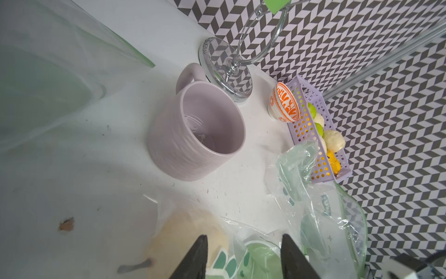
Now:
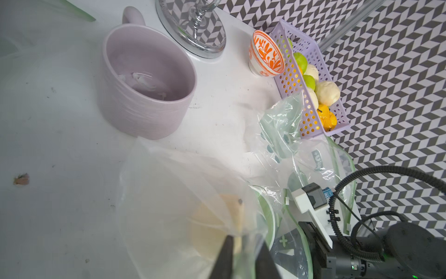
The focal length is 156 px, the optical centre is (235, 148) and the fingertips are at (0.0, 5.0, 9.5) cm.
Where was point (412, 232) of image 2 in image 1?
out of view
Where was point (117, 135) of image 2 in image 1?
[159, 175]
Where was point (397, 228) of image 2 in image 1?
out of view
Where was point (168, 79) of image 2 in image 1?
[211, 124]
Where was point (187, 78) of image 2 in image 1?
[235, 128]
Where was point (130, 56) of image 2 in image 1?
[189, 104]
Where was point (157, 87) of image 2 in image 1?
[199, 130]
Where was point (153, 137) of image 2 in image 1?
[192, 180]
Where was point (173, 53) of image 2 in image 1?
[226, 105]
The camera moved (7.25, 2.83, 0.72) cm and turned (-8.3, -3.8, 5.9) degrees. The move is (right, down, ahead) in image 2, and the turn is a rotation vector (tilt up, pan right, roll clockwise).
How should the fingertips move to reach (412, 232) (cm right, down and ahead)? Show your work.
Same point in image 1: out of view, so can't triangulate
Depth by eye: about 19.8 cm
Right of the camera: about 22.6 cm
Down from the camera: about 10.0 cm
Offset = (right, down, depth) - fingertips = (22.6, 10.0, 19.8) - (0.0, 5.0, 9.5) = (22.6, 5.0, 10.3) cm
Is that point where the fingertips would close? no
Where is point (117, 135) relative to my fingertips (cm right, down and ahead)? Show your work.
Same point in image 1: (159, 175)
Lens distortion: small
With the camera's turn undone = (159, 175) rotated by (8.3, 3.8, -5.9) degrees = (174, 158)
Shift in x = 174 - 117 = 57 px
Pixels from centre = 174 - 235 = -61 px
Depth = (focal length * move right - pixels from centre * move ahead) / shift = (156 * 7.25 - (-61) * 0.72) / 57 = (1131 - (-43.92)) / 57 = 1174.92 / 57 = 20.6 cm
Right of the camera = (x - centre x) * depth / focal length = (117 - 235) * 20.6 / 156 = -15.6 cm
Down from the camera = (y - centre y) * depth / focal length = (135 - 148) * 20.6 / 156 = -1.7 cm
Offset = (right, down, depth) - fingertips = (-15.6, -1.7, 20.6) - (0.0, 5.0, 9.5) = (-15.6, -6.7, 11.1) cm
Is that point where the fingertips would close? no
